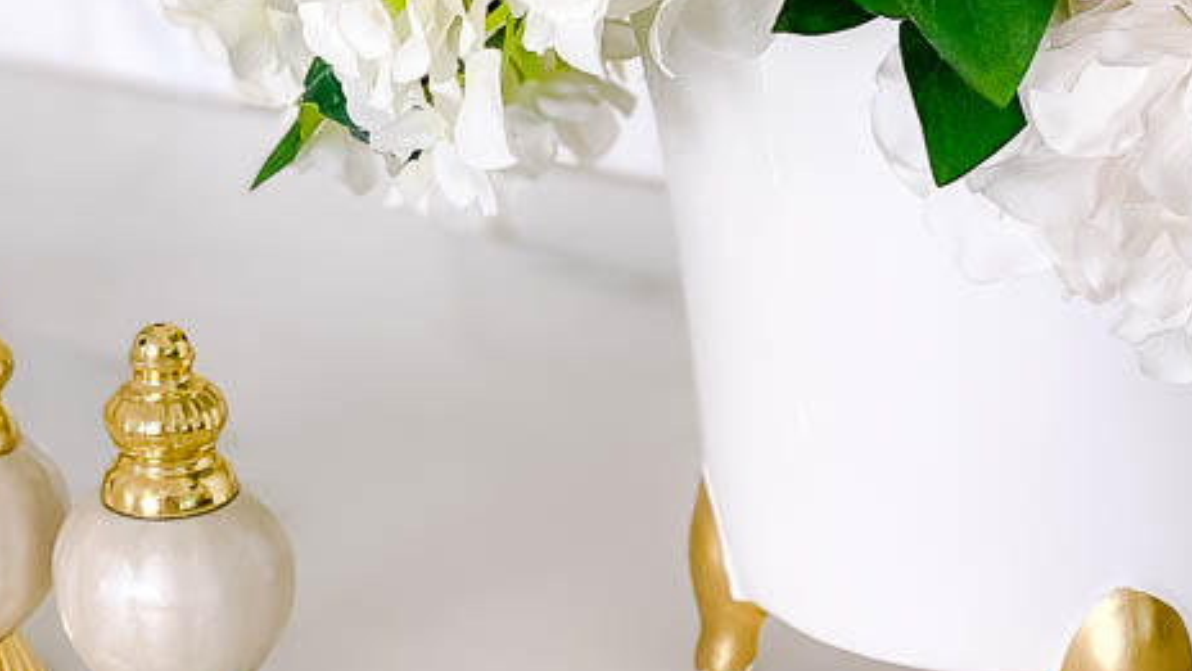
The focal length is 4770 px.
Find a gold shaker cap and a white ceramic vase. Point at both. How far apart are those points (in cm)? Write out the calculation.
Gold shaker cap: pixel (165, 433), depth ≈ 96.3 cm
White ceramic vase: pixel (987, 435), depth ≈ 93.0 cm
Gap across the image ≈ 16.3 cm
Depth gap = 96.3 − 93.0 = 3.3 cm
Total distance = √(gap across the image² + depth gap²) = √(16.3² + 3.3²) = 16.6 cm
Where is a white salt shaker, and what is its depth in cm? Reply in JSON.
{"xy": [173, 577], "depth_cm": 96.0}
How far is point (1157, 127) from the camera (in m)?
0.84
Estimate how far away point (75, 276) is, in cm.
127.8
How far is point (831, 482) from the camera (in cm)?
95.1
